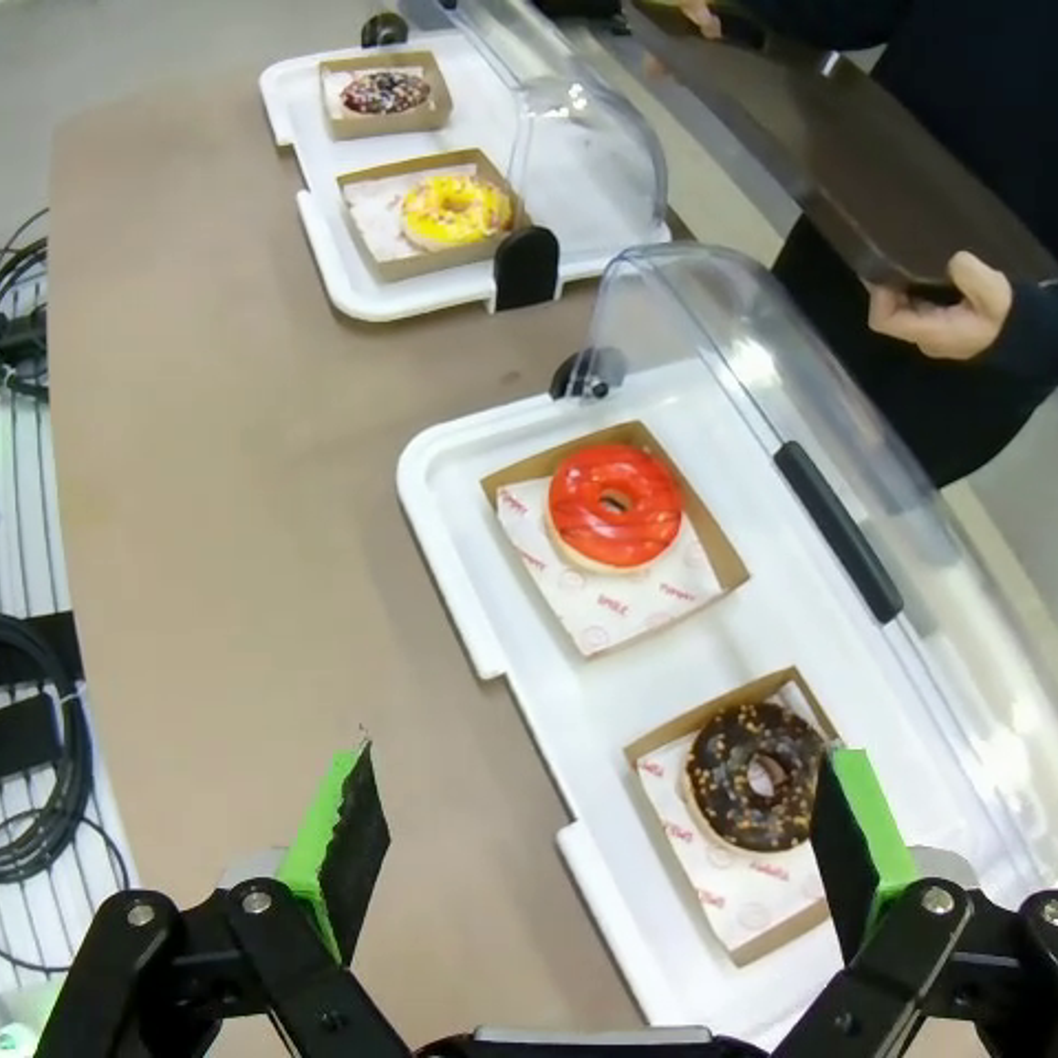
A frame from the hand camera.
Since the lid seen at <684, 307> won't move, the yellow donut seen at <450, 210> must go to the right in the image to meet it.
To reach the yellow donut seen at <450, 210>, the red donut seen at <616, 501> would have to move horizontally in the image, toward the left.
As the camera sees it, getting the dark chocolate donut seen at <759, 732> to the lid seen at <684, 307> takes a move of 5.0cm to the left, 23.9cm up and 4.3cm back.
Against the lid, in depth from the camera, the yellow donut seen at <450, 210> is farther.
Vertical direction of the red donut seen at <616, 501> from the yellow donut seen at <450, 210> in the frame: down
